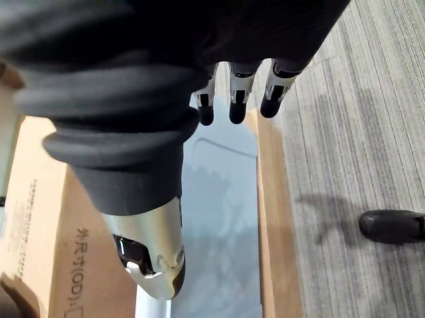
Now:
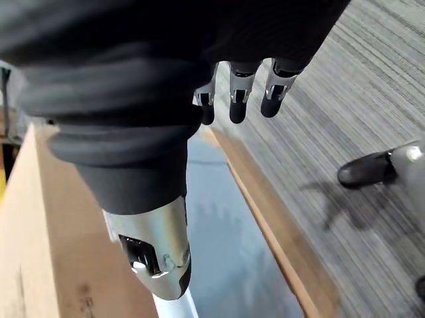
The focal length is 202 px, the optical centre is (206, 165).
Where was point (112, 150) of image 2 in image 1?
on the gripper
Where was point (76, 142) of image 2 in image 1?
on the gripper
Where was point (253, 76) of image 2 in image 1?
on the gripper
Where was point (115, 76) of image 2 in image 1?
on the gripper
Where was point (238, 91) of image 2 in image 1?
on the gripper
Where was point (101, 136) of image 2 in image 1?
on the gripper
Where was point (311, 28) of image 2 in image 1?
on the gripper
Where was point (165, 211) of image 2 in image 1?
on the gripper
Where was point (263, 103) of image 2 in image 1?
on the gripper
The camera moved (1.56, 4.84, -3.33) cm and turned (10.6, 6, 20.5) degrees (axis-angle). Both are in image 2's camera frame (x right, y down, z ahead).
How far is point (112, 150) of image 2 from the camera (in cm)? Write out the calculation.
Match in image 1: it moves with the camera, so can't triangulate
Estimated depth ≈ 5.4 cm
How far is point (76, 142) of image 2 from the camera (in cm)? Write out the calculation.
Match in image 1: it moves with the camera, so can't triangulate
Estimated depth ≈ 5.3 cm
